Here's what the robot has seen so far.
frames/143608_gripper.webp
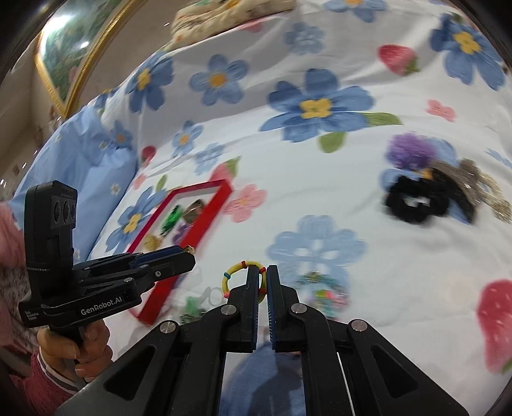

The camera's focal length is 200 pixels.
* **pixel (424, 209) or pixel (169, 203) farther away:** pixel (169, 203)
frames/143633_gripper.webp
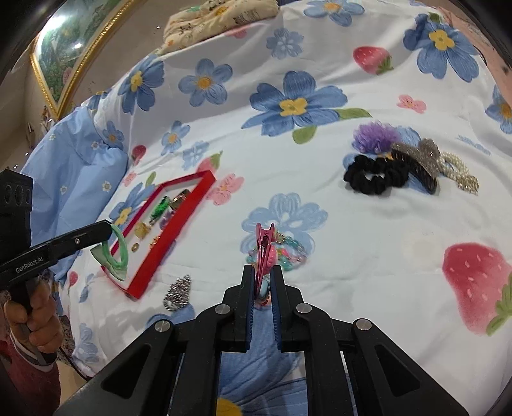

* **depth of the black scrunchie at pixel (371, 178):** 0.208 m
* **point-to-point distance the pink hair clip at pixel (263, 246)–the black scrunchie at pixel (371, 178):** 0.165 m
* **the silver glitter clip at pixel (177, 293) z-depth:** 0.230 m
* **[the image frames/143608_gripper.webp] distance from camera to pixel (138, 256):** 0.168 m
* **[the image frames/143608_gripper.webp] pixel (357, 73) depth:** 0.352 m
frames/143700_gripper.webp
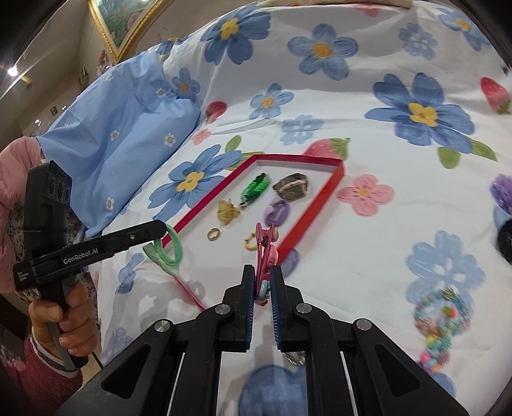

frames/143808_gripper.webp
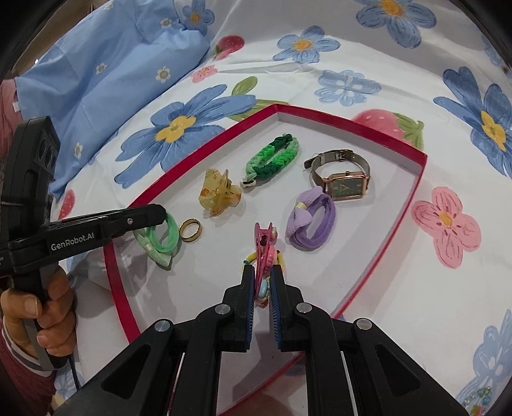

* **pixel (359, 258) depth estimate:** 0.128 m
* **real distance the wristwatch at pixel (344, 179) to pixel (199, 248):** 0.135 m
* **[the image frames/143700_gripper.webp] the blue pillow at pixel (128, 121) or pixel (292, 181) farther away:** the blue pillow at pixel (128, 121)
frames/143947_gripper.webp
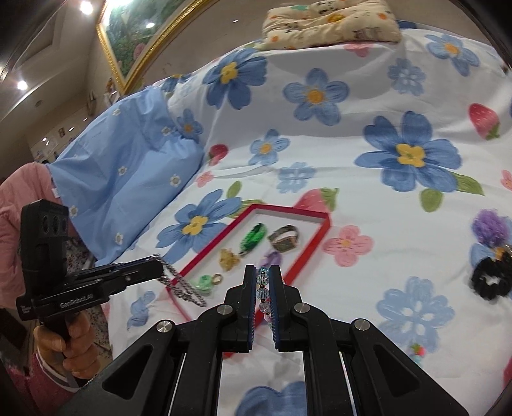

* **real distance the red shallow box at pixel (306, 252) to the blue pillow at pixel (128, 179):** 0.804 m
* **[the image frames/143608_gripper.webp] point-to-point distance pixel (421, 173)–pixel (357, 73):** 0.341 m
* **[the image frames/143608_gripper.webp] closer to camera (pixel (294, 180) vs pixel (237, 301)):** pixel (237, 301)
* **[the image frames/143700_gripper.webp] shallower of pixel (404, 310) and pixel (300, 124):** pixel (404, 310)
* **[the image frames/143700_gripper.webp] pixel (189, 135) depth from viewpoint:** 0.692 m
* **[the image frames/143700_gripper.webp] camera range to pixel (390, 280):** 0.161 m
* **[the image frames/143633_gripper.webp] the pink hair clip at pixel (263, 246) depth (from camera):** 0.139 m
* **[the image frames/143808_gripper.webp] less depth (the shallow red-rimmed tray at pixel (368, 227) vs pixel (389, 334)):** pixel (389, 334)
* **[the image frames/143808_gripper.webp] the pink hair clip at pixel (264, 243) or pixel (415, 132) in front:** the pink hair clip at pixel (264, 243)
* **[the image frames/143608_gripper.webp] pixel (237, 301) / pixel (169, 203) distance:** 0.453 m
